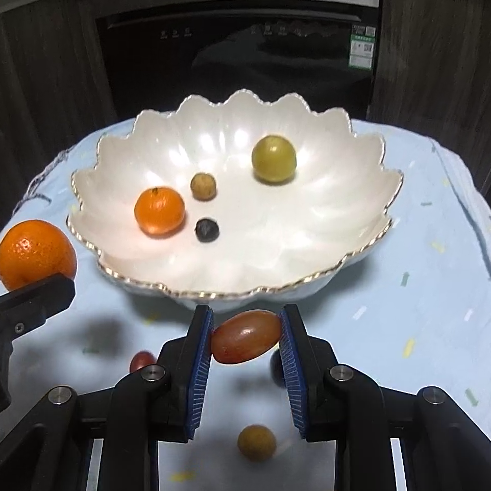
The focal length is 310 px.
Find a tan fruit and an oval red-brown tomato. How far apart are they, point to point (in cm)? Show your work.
Tan fruit: at (256, 442), depth ~ 14.5 cm
Oval red-brown tomato: at (245, 335), depth ~ 10.9 cm
Difference in the image plane ~ 8.1 cm
Depth difference = 14.5 - 10.9 = 3.6 cm
Total distance = sqrt(difference in the image plane**2 + depth difference**2) = sqrt(8.1**2 + 3.6**2) = 8.9 cm
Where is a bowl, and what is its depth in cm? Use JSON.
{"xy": [364, 194], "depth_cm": 26.2}
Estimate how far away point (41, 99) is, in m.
0.503
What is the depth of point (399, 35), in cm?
42.9
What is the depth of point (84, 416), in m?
0.062
